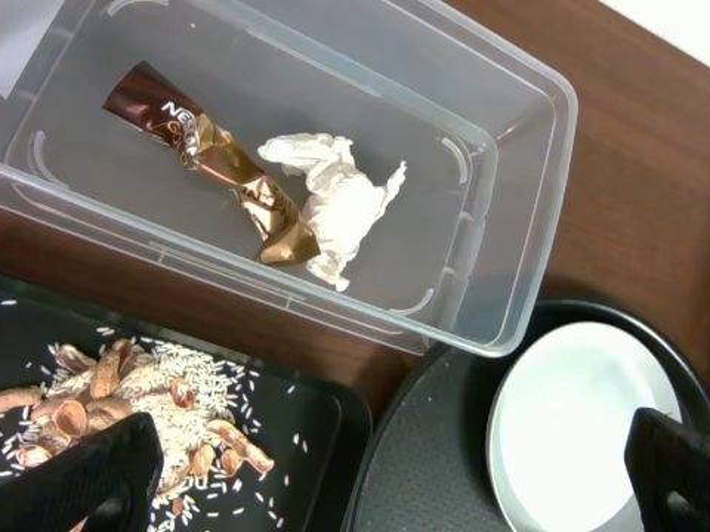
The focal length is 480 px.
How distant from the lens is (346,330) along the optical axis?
342 millimetres

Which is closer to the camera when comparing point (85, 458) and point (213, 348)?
point (85, 458)

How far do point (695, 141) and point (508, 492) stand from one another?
0.402 metres

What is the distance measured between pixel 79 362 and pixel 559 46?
0.462m

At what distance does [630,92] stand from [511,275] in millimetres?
302

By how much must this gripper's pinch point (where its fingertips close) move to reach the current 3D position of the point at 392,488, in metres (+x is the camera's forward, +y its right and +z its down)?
(0.240, 0.019, 0.122)

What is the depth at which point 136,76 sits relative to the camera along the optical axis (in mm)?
284

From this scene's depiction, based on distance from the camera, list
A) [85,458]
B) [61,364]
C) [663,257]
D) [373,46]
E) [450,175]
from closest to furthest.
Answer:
[85,458], [61,364], [373,46], [450,175], [663,257]

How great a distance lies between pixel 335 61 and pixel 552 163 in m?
0.178

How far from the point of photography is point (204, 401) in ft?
1.014

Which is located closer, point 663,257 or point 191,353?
point 191,353

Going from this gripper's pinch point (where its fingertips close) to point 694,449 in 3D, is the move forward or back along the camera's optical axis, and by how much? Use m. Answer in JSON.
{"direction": "back", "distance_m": 0.024}

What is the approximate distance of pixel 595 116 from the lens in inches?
17.11

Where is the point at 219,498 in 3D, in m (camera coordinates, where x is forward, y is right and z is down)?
(0.304, -0.083, 0.145)

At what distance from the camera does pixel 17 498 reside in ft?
0.219

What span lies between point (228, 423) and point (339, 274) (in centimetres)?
11.7

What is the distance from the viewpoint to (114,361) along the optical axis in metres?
0.292

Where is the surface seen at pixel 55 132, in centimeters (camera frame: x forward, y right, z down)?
(31.3, -18.4, -8.3)

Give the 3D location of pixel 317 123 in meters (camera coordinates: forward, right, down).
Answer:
(0.356, -0.027, -0.105)

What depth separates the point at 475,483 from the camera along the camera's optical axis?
0.350m

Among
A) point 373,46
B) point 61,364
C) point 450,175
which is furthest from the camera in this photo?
point 450,175

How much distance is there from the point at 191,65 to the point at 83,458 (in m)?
0.318

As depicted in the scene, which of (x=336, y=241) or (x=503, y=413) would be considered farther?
(x=503, y=413)

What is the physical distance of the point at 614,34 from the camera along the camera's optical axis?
0.456 m

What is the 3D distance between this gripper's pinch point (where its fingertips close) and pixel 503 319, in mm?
195

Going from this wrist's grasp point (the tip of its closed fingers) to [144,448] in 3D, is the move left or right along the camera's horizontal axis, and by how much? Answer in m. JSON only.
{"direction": "left", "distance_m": 0.047}

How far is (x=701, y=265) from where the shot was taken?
0.446m
